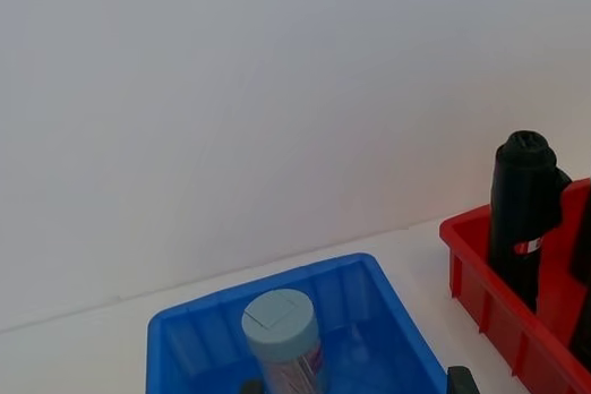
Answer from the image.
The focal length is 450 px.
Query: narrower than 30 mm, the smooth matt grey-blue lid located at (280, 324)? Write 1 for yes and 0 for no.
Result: 0
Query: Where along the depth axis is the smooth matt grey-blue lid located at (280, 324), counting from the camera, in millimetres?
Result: ~289 mm
